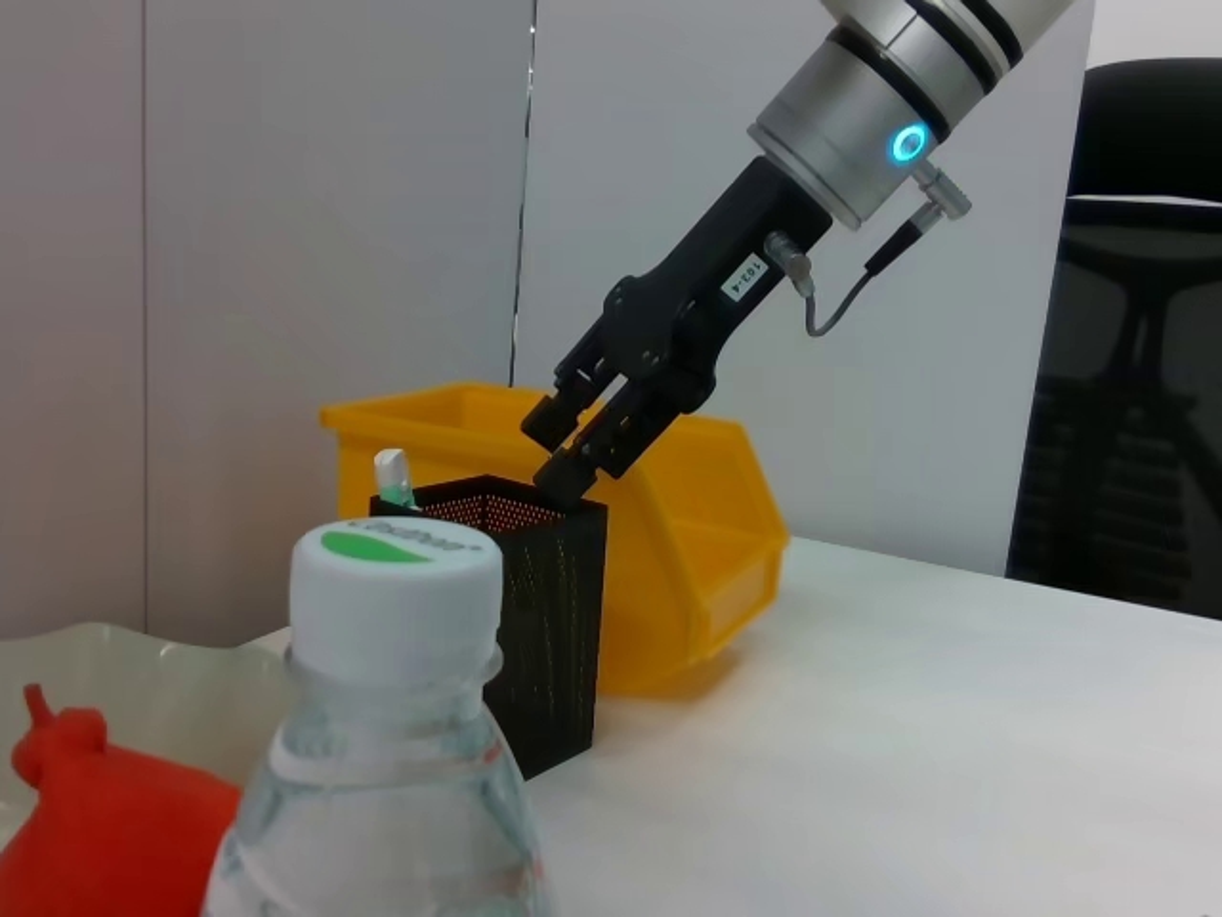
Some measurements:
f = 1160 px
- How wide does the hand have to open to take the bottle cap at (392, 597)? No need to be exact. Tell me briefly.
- My estimate is 3 cm.
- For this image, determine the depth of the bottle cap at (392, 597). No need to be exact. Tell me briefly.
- Looks like 16 cm.
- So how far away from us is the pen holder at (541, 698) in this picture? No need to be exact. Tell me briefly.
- I'd estimate 47 cm.
